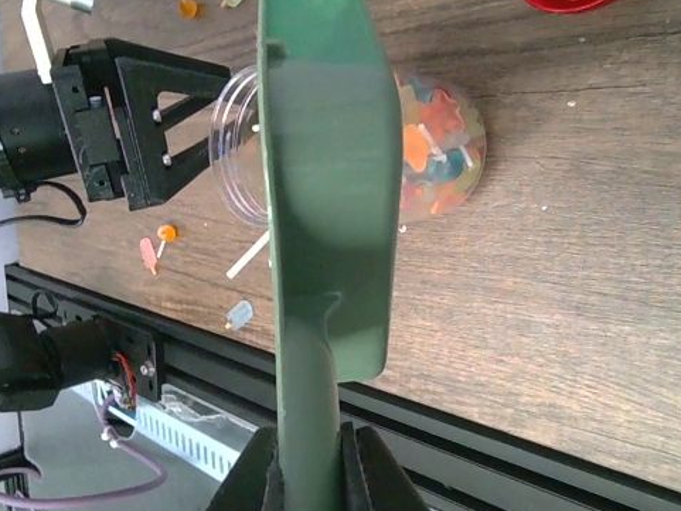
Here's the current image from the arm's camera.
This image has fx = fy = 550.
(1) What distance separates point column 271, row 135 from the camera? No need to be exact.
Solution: approximately 4 inches
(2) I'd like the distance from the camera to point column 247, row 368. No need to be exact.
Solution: approximately 17 inches
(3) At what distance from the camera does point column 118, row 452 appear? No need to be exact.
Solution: approximately 23 inches
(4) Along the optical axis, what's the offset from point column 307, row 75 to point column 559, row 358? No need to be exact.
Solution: approximately 7 inches
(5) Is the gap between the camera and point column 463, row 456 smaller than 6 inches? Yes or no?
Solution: no
